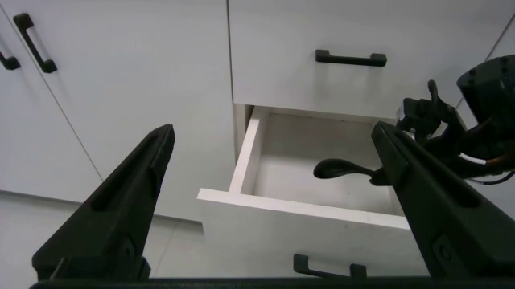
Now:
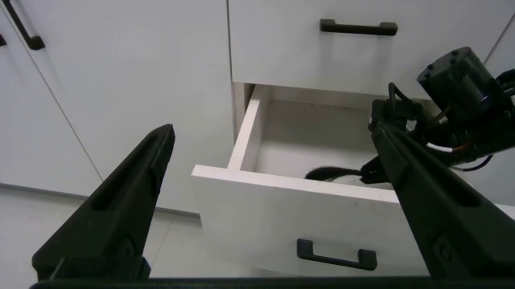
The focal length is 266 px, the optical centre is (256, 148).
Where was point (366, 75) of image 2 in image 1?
[359, 100]
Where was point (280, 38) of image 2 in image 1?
[278, 67]
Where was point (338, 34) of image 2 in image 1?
[332, 65]
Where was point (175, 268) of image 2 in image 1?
[178, 274]
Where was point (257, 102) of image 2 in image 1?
[256, 121]
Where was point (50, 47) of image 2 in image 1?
[62, 70]
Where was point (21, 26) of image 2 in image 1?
[35, 51]
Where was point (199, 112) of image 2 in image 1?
[202, 131]
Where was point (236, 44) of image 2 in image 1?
[238, 71]
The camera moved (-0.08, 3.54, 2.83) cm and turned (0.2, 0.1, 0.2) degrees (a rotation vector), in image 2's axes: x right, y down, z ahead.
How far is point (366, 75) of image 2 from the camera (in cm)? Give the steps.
Match in image 1: (359, 100)
Lens distortion: small
Without the rotation = (359, 100) rotated by (-0.2, -0.1, -0.2) degrees = (358, 101)
Parallax in y = 101 - 75 = 26 px
Pixels from centre = 101 - 148 = -47 px
Depth = (focal length * move down - pixels from centre * move ahead) / parallax = (266 * 3.54 - (-47) * 2.83) / 26 = (941.64 - (-133.01)) / 26 = 1074.65 / 26 = 41.3 cm
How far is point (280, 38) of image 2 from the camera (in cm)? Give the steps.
Match in image 1: (278, 67)
Lens distortion: small
Without the rotation = (278, 67) rotated by (-0.2, -0.1, -0.2) degrees = (277, 68)
Parallax in y = 68 - 38 = 30 px
Pixels from centre = 68 - 148 = -80 px
Depth = (focal length * move down - pixels from centre * move ahead) / parallax = (266 * 3.54 - (-80) * 2.83) / 30 = (941.64 - (-226.4)) / 30 = 1168.04 / 30 = 38.9 cm
